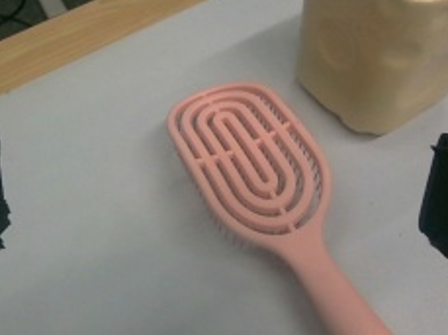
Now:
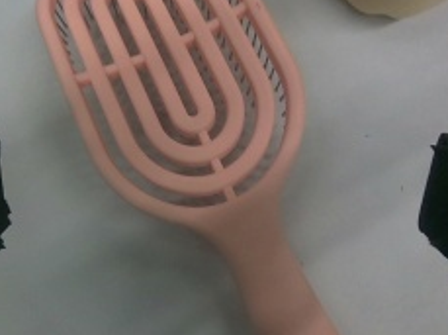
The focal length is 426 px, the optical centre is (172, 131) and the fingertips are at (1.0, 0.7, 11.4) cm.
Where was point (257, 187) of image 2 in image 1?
[308, 223]
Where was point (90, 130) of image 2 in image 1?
[209, 189]
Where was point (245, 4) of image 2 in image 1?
[290, 122]
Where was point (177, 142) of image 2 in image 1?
[258, 197]
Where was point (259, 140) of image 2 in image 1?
[305, 197]
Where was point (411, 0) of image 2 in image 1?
[384, 122]
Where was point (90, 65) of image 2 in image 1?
[203, 155]
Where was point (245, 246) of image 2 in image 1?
[305, 259]
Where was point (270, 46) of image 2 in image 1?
[307, 142]
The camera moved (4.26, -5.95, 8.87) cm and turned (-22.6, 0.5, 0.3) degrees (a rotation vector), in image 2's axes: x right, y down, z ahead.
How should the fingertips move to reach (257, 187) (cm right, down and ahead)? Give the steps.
Same point in image 1: (308, 223)
Lens distortion: small
Without the rotation = (308, 223) rotated by (22.6, -0.5, -0.3) degrees = (303, 52)
Parallax in y = 52 - 187 = -135 px
Pixels from centre = 52 - 131 = -79 px
Depth = (focal length · move down - pixels from centre · move ahead) / parallax = (426 · (-5.95) - (-79) · 8.87) / (-135) = (-2534.7 - (-700.73)) / (-135) = -1833.97 / (-135) = 13.6 cm
Right of the camera = (x - centre x) · depth / focal length = (257 - 172) · 13.6 / 426 = 2.7 cm
Down from the camera = (y - centre y) · depth / focal length = (187 - 131) · 13.6 / 426 = 1.8 cm
Offset = (right, down, depth) - fingertips = (2.7, 1.8, 13.6) - (1.0, 0.7, 11.4) = (1.7, 1.1, 2.2) cm
Would the fingertips close on that exact spot? no
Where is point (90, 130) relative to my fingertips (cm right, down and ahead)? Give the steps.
Same point in image 1: (209, 189)
Lens distortion: small
Without the rotation = (209, 189) rotated by (22.6, -0.5, -0.3) degrees = (206, 18)
Parallax in x = 206 - 90 = 116 px
Pixels from centre = 206 - 172 = 34 px
Depth = (focal length · move right - pixels from centre · move ahead) / parallax = (426 · 4.26 - 34 · 8.87) / 116 = (1814.76 - 301.58) / 116 = 1513.18 / 116 = 13.0 cm
Right of the camera = (x - centre x) · depth / focal length = (90 - 172) · 13.0 / 426 = -2.5 cm
Down from the camera = (y - centre y) · depth / focal length = (130 - 131) · 13.0 / 426 = 0.0 cm
Offset = (right, down, depth) - fingertips = (-2.5, 0.0, 13.0) - (1.0, 0.7, 11.4) = (-3.5, -0.7, 1.6) cm
Would the fingertips close on that exact spot? no
